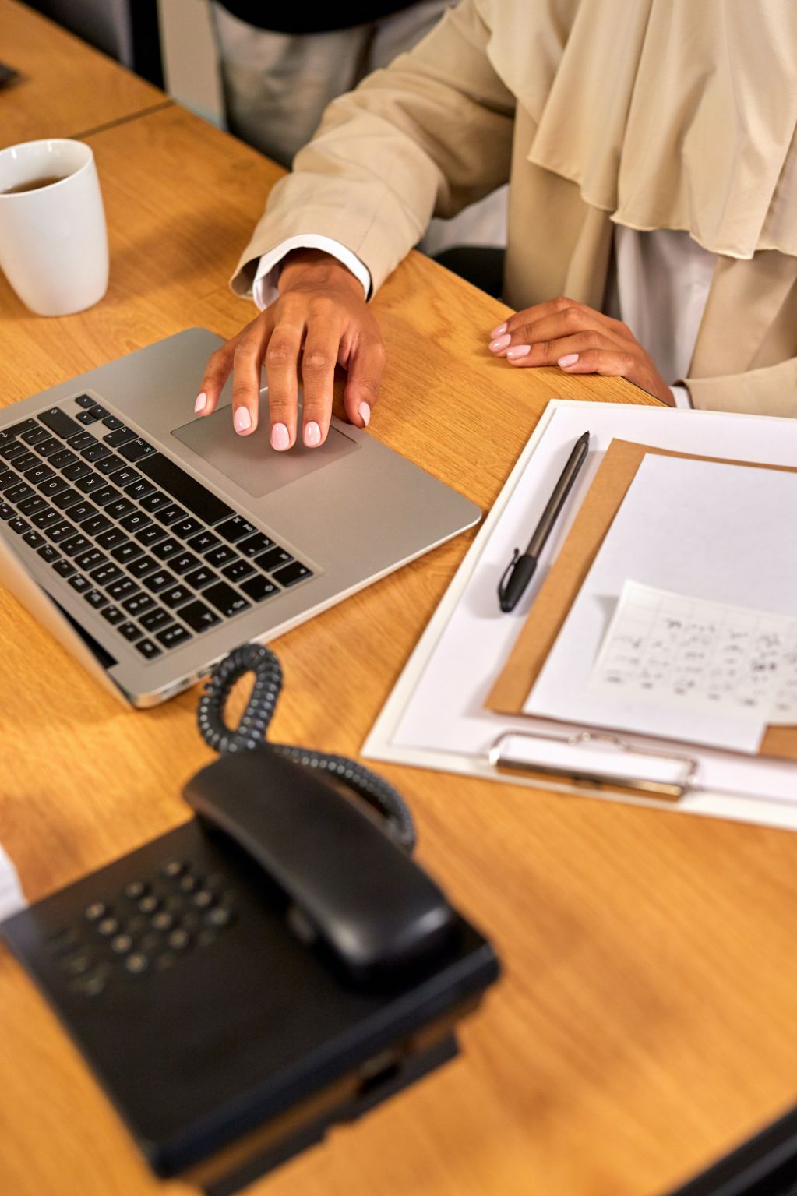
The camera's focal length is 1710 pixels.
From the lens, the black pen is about 107 cm away.
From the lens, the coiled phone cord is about 92 cm away.
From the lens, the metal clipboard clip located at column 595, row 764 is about 94 cm away.
